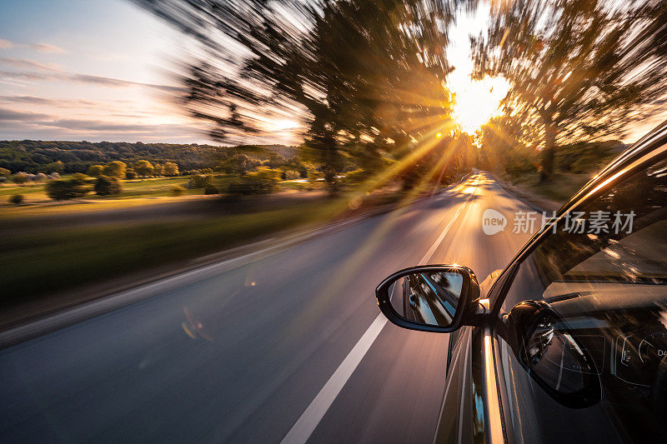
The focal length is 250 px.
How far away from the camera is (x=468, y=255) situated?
525 cm

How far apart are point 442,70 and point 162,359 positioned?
17.6m

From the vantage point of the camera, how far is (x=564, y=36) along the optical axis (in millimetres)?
8742

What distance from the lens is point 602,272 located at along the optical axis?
3.69 feet

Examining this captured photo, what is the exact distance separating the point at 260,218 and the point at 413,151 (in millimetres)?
15635

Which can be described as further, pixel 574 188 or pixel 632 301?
pixel 574 188

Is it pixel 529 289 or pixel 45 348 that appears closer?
pixel 529 289

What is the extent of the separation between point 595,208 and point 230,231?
7.34 m

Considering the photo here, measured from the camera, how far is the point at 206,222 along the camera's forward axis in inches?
320

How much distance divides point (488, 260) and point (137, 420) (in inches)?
211

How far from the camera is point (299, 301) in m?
3.44

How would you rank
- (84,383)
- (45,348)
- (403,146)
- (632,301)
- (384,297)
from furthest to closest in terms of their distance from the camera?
1. (403,146)
2. (45,348)
3. (84,383)
4. (384,297)
5. (632,301)

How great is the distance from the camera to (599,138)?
935cm

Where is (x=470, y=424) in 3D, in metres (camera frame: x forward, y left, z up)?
(0.84, -0.45, -0.67)

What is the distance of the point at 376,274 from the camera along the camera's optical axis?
4.34 m

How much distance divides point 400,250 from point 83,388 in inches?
203

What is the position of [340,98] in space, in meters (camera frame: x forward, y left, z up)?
(10.94, -0.30, 5.30)

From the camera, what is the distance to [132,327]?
9.30 ft

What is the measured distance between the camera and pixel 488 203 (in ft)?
43.4

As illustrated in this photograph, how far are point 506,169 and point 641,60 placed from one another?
47225 mm

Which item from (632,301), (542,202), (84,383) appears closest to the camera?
(632,301)

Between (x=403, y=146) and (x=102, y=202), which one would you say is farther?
(x=403, y=146)

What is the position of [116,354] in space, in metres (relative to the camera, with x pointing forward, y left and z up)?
(2.42, 2.06, -1.26)
